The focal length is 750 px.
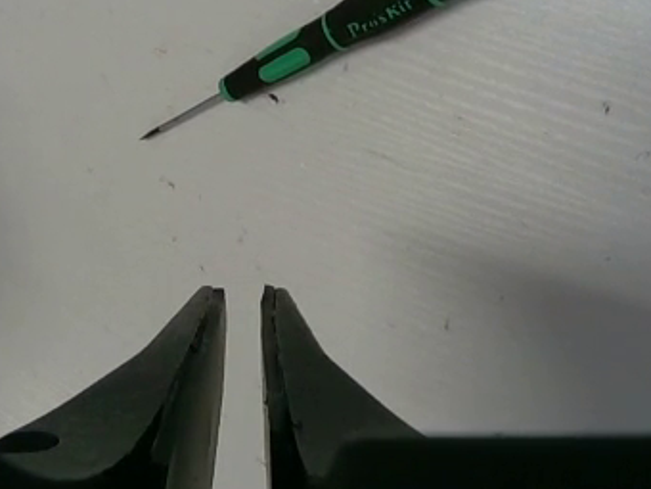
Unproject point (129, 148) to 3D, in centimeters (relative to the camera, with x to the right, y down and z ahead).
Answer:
(-8.0, -3.9, 30.1)

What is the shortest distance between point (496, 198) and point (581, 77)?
0.044 metres

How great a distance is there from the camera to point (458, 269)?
24.9cm

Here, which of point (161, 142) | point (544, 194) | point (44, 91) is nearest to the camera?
point (544, 194)

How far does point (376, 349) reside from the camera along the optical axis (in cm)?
27.4

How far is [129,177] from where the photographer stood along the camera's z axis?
1.004 ft

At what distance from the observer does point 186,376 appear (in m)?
0.098

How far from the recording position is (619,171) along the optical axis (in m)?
0.217

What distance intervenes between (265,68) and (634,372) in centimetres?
15.0

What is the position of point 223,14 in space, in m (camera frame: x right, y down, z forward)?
(-0.037, -0.082, 0.262)

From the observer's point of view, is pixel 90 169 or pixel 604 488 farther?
pixel 90 169

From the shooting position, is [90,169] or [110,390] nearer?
[110,390]

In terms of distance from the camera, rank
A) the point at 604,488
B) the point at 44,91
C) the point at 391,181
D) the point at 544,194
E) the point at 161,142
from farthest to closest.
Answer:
1. the point at 44,91
2. the point at 161,142
3. the point at 391,181
4. the point at 544,194
5. the point at 604,488

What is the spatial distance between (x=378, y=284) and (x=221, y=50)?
101 mm

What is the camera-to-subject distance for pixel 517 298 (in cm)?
24.2

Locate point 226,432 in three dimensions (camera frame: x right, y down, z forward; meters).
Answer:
(-0.042, 0.080, 0.322)

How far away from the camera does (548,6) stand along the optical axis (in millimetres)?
212

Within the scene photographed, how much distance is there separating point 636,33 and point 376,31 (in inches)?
2.82

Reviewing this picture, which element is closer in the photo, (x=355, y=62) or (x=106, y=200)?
(x=355, y=62)

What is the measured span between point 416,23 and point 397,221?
6.4 centimetres

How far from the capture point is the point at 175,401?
89 mm

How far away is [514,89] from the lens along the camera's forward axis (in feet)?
0.733
